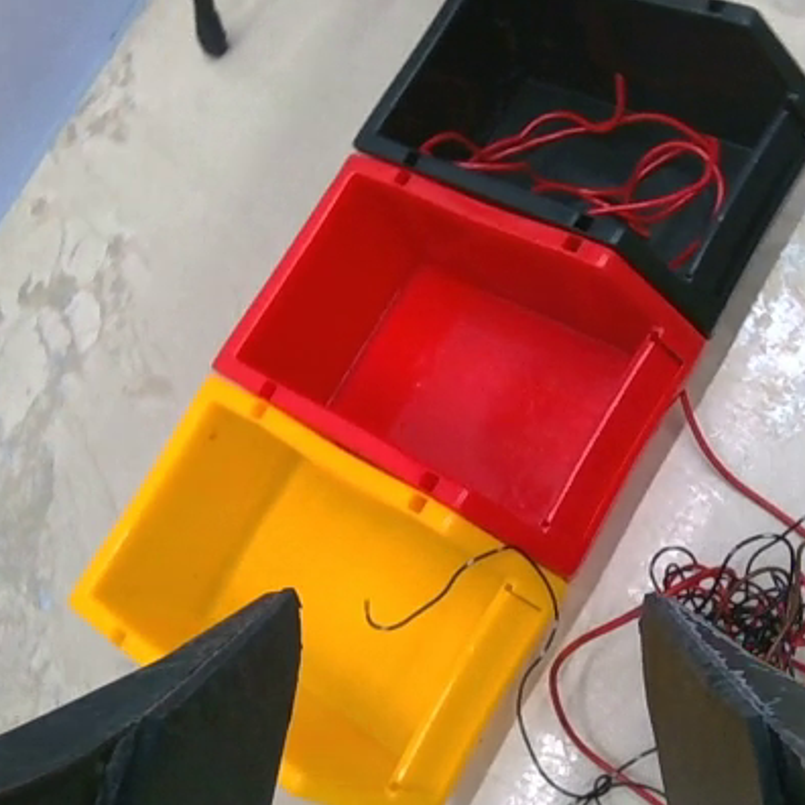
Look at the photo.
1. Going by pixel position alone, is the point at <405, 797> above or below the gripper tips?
Below.
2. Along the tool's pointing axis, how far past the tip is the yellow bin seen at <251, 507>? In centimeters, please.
17.8 cm.
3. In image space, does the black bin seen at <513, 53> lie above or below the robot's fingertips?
Above.
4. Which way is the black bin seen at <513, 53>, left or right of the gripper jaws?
Right.
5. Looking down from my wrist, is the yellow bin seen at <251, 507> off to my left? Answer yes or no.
Yes.
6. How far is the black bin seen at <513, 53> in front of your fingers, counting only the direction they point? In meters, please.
0.363 m.
